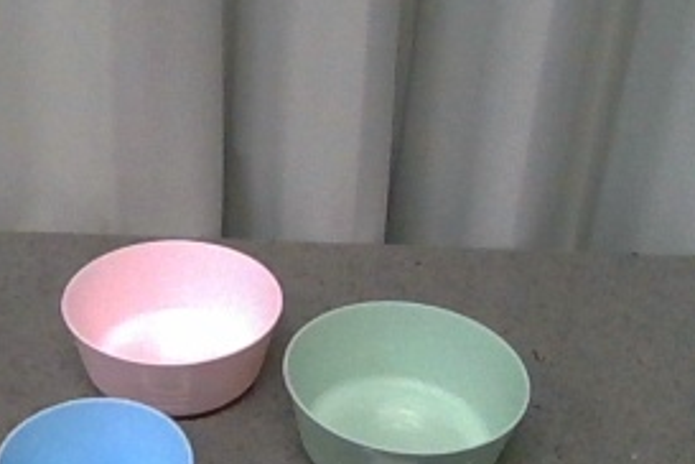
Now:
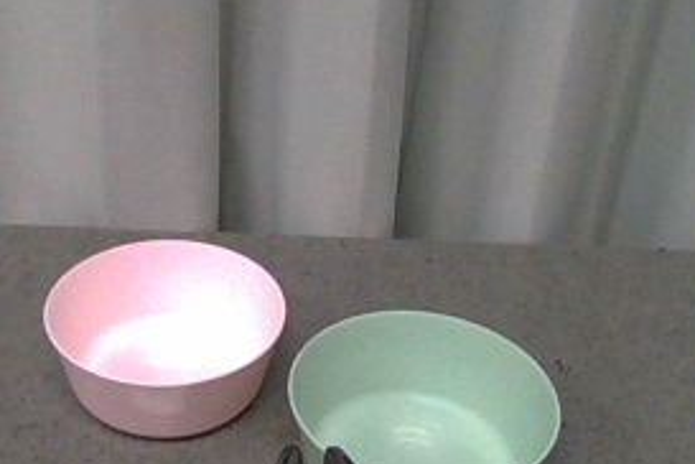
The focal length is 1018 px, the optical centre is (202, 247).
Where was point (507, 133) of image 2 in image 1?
[490, 145]
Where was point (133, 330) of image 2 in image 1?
[144, 318]
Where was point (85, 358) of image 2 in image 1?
[100, 341]
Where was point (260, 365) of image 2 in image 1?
[259, 350]
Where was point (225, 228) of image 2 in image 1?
[228, 235]
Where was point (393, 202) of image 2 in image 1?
[384, 209]
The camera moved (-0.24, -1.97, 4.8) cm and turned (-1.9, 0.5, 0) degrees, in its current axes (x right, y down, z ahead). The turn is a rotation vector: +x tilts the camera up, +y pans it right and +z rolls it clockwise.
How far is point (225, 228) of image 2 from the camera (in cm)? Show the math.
In image 1: (228, 235)
Lens distortion: small
Corrected for the turn = (228, 235) rotated by (1.9, -0.5, 0) degrees = (219, 201)
Disparity in y = 201 - 228 = -27 px
Pixels from centre = 201 - 247 = -46 px
Depth = (focal length × move down - pixels from centre × move ahead) / disparity = (1018 × (-1.97) - (-46) × 4.8) / (-27) = (-2005.46 - (-220.8)) / (-27) = -1784.66 / (-27) = 66.1 cm
